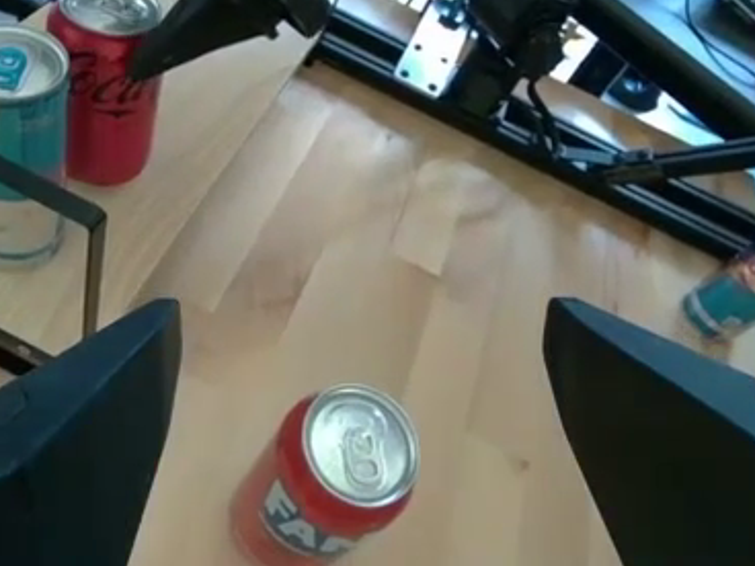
Project the fingertip-to-red can located at [323, 493] vector onto the approach axis: how long is it (m)? Number only. Answer: 0.120
State the up/down offset of the red can located at [323, 493] from the gripper's pointing line in the gripper's frame. (in m) Answer: down by 0.148
